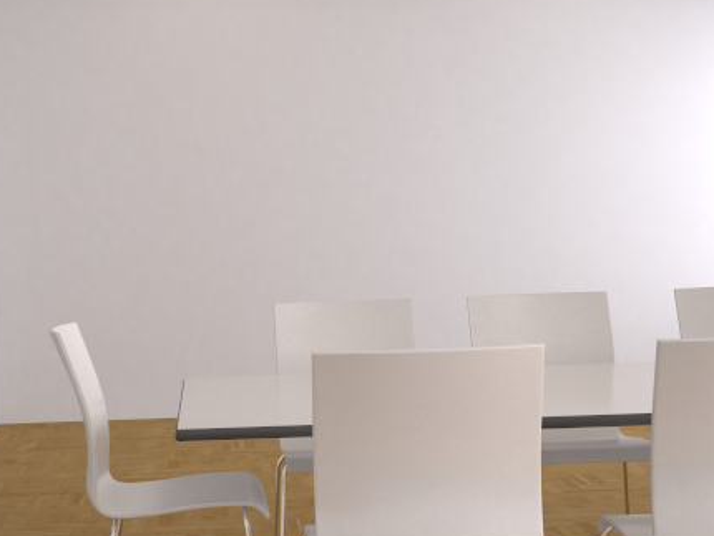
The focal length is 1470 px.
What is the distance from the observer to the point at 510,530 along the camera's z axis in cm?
314

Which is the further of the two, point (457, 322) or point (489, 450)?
point (457, 322)

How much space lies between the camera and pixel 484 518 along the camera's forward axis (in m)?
3.13

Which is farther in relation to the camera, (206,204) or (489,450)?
(206,204)

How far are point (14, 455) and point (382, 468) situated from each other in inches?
206

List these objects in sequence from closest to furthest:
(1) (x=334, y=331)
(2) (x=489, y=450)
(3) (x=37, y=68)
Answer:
(2) (x=489, y=450) < (1) (x=334, y=331) < (3) (x=37, y=68)

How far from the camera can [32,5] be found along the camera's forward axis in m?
9.24

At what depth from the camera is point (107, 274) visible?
30.6 feet

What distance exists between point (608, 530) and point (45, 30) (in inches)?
260

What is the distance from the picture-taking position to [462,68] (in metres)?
9.53

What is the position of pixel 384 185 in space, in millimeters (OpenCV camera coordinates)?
(168, -531, 9500)

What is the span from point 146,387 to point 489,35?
10.3 ft

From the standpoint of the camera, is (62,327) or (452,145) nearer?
(62,327)

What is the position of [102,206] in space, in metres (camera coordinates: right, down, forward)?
(-1.63, -0.39, 9.31)

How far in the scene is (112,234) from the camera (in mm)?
9328

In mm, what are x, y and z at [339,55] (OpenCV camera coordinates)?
(-114, -1359, 9449)

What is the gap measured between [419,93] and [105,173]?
2.07m

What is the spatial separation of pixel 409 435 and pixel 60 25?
266 inches

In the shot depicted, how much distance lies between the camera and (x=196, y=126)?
30.7 feet

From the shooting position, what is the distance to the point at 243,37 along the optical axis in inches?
369

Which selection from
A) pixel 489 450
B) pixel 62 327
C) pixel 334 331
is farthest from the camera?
pixel 334 331

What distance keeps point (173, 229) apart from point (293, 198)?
0.79 m

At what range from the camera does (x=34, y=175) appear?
926 centimetres
